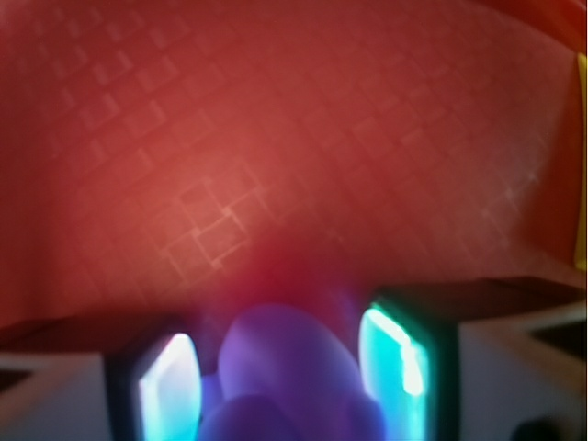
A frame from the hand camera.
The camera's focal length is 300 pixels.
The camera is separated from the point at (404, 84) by 83 millimetres.
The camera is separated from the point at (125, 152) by 79 millimetres.
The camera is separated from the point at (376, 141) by 82 millimetres.
